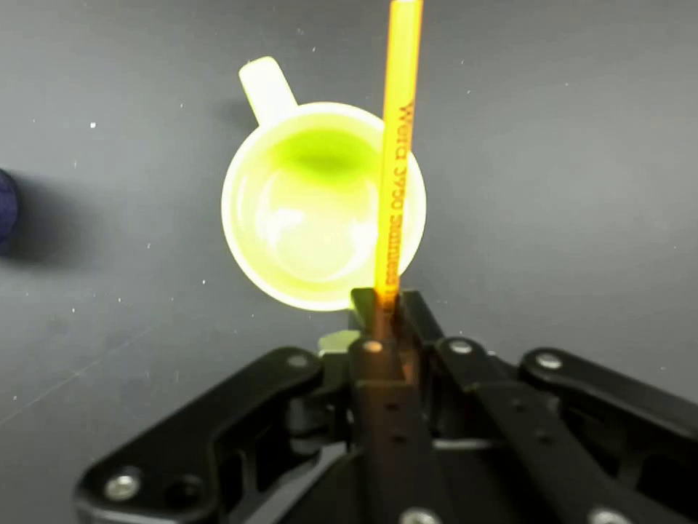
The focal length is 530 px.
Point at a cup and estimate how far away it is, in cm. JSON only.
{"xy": [301, 184], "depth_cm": 30.8}
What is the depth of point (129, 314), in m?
0.325
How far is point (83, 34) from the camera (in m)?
0.319
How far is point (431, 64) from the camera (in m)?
0.316
